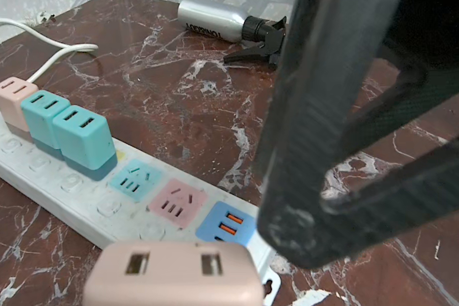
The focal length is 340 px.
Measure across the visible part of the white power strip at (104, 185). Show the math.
Real size ~ 8.3 cm
Edge pixels: (81, 234), (125, 143)
Size in pixels = sqrt((125 - 81)**2 + (234 - 143)**2) = 101 px
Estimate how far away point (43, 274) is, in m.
0.251
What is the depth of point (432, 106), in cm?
11.3
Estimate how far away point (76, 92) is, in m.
0.434
